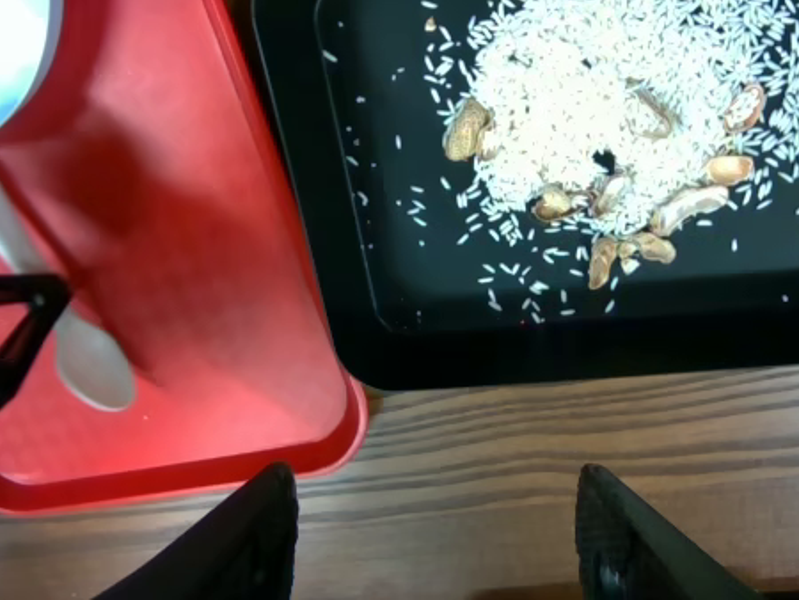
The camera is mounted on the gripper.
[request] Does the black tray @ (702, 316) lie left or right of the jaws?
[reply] Right.
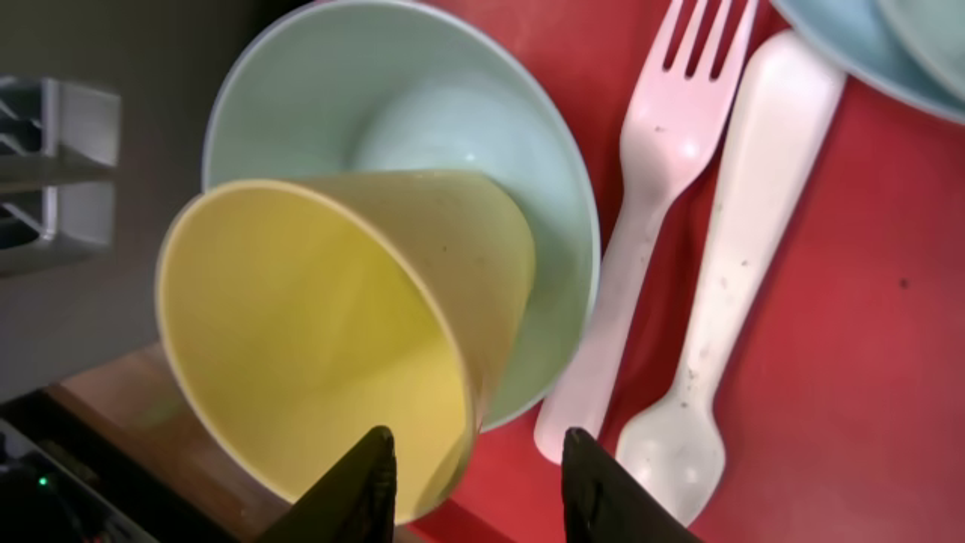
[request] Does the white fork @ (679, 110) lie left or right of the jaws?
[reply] Right.
